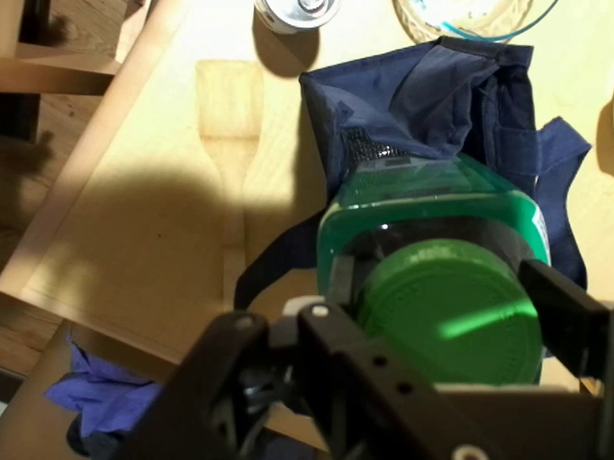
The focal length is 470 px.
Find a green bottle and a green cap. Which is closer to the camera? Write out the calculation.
Green bottle: at (436, 222), depth ≈ 16.6 cm
Green cap: at (447, 306), depth ≈ 13.5 cm
Compare the depths: 13.5 < 16.6
Closer: green cap
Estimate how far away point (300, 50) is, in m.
0.456
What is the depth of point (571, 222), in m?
0.599
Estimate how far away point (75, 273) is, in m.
0.485
